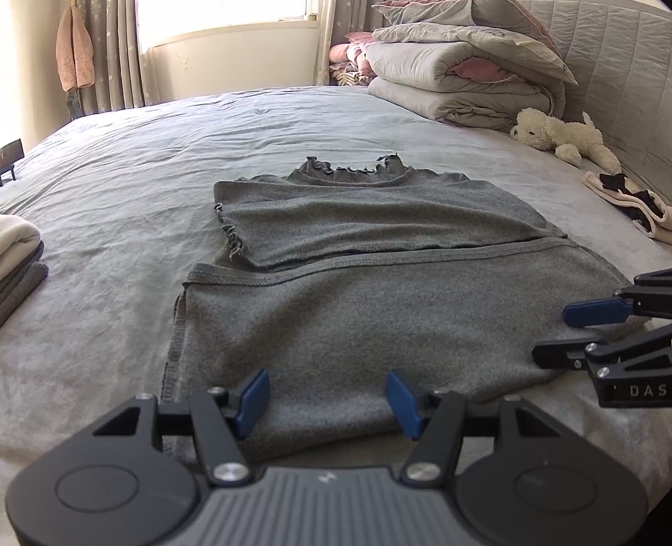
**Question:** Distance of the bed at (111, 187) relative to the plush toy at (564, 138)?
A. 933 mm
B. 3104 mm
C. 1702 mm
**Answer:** A. 933 mm

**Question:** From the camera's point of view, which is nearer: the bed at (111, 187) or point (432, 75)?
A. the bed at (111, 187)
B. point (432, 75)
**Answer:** A. the bed at (111, 187)

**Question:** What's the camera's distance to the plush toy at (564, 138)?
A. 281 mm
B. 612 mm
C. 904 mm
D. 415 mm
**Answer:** B. 612 mm

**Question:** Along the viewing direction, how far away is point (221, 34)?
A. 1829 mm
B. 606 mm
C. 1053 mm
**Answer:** A. 1829 mm

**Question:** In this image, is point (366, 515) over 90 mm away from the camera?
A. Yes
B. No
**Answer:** B. No

